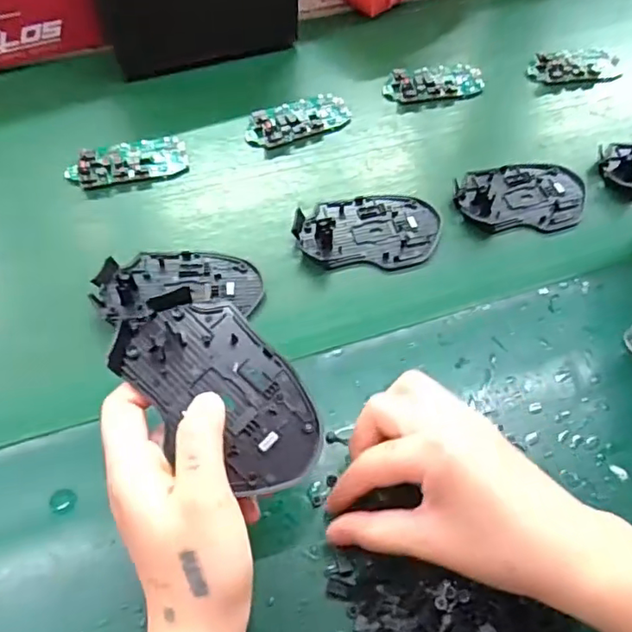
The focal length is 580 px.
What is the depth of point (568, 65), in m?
0.57
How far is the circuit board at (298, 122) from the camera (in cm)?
52.2
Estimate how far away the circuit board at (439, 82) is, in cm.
55.6
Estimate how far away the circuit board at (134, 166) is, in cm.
48.2
